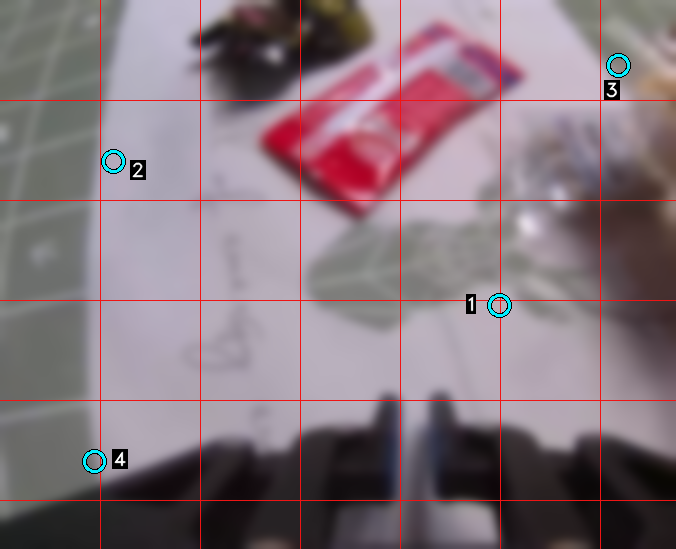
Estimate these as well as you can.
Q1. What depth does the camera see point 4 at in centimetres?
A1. about 16.5 cm

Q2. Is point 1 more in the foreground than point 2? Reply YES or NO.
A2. YES

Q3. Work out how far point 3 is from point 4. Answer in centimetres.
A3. about 35.2 cm

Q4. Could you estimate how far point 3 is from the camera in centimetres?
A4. about 27.2 cm

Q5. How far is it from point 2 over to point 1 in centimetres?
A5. about 18.9 cm

